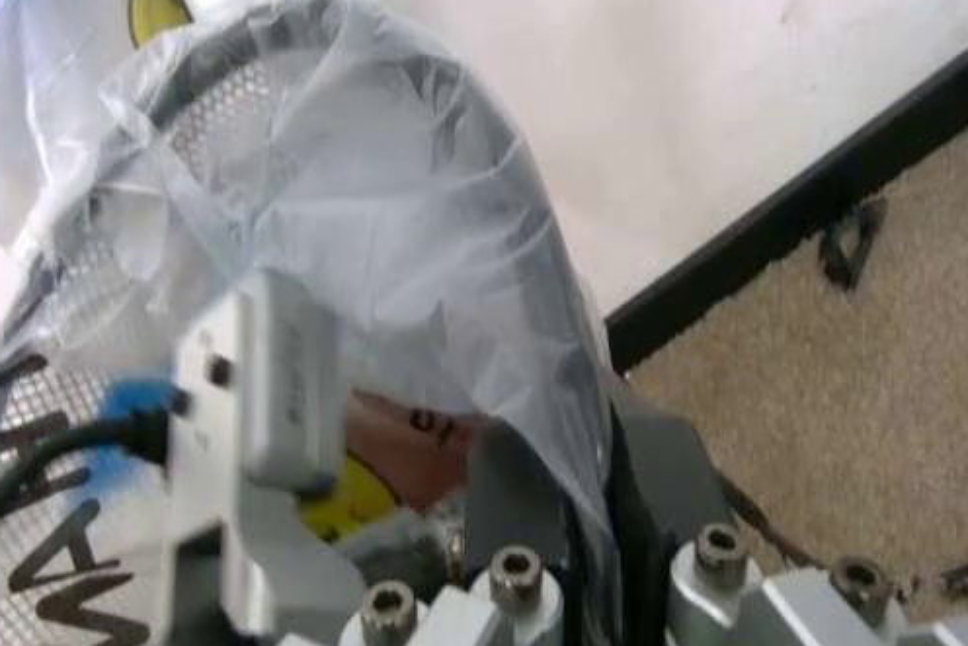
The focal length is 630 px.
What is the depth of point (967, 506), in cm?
39.1
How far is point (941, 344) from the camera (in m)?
0.447
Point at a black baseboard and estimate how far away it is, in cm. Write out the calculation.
Pixel: (961, 94)
Edge pixels: (815, 165), (849, 210)
Span in pixels = √((849 − 815)² + (210 − 165)²) = 56 px
True span ≈ 4.7 cm
Distance = focal length × true span ÷ span in pixels = 630 × 4.7 ÷ 56 = 52.9 cm
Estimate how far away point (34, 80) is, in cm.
31.2
